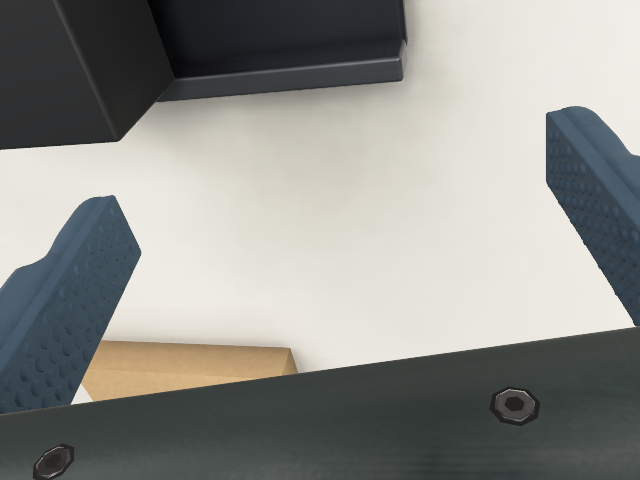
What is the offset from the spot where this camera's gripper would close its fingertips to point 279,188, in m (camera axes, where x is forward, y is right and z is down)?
(0.195, -0.026, -0.017)

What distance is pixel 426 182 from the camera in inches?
12.73

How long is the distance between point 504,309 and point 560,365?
12.86 inches

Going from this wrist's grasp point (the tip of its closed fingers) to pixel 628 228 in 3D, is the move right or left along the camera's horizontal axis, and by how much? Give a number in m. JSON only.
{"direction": "right", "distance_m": 0.052}

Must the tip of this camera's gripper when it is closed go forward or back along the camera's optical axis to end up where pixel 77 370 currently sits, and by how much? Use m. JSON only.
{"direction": "back", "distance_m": 0.028}

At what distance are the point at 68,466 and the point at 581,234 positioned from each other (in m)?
0.109

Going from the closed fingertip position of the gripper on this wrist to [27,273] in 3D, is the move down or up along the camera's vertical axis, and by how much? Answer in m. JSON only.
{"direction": "down", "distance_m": 0.021}

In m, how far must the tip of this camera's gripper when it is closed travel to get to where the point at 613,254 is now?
0.071

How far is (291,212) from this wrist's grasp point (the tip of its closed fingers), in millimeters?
206

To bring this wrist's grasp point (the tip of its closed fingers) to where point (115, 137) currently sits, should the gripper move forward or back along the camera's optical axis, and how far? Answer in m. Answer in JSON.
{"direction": "forward", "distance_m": 0.068}

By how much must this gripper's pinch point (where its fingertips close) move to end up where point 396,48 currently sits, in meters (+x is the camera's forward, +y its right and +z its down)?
(0.104, 0.032, -0.071)

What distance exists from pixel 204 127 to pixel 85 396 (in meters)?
0.348

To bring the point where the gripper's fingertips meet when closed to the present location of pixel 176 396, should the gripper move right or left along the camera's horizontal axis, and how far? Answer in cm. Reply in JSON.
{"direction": "left", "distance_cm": 1.9}

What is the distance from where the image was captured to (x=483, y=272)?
35.6 cm

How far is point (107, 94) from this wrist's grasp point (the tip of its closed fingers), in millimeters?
109

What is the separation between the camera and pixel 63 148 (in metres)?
0.362

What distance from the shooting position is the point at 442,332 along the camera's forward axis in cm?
39.8

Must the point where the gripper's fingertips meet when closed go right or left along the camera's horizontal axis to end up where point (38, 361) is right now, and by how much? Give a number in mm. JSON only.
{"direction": "left", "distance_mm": 56}

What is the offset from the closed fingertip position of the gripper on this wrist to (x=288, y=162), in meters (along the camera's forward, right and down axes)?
(0.182, -0.020, -0.031)

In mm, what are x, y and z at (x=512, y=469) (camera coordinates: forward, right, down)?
(52, 17, 21)
